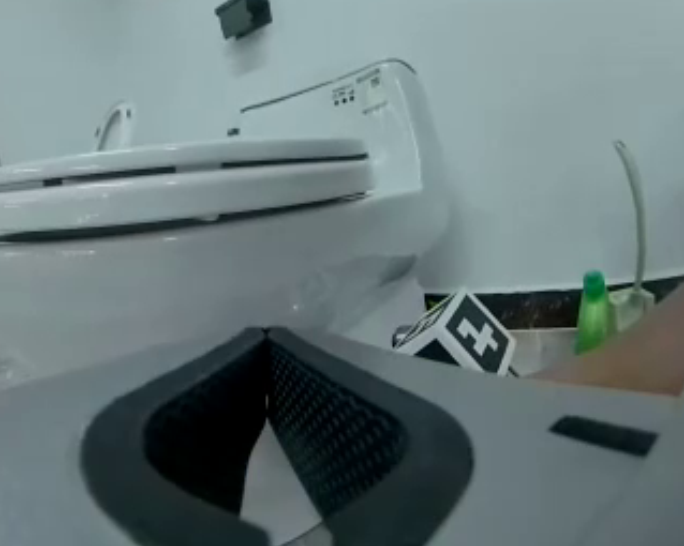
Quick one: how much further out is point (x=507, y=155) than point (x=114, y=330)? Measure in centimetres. 54.7
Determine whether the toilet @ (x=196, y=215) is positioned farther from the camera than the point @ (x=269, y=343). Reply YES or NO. YES
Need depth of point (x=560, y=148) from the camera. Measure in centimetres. 66.3
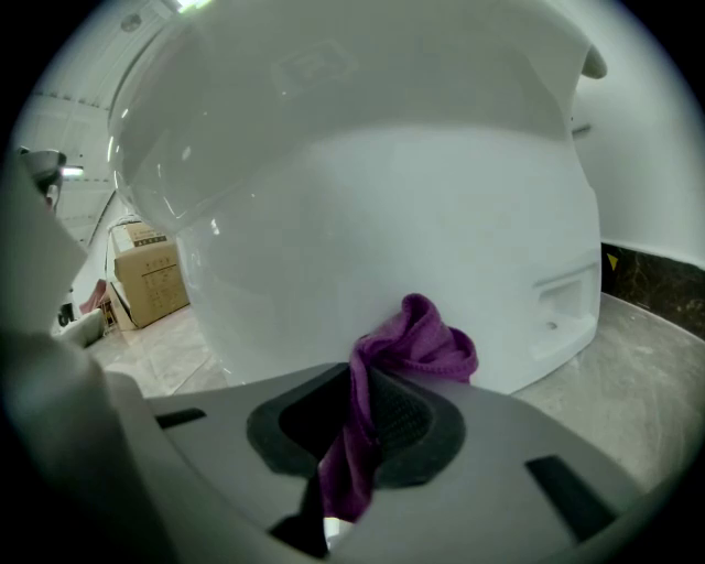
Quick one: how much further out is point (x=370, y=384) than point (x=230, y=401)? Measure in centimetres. 4.7
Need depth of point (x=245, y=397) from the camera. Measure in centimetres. 5.2
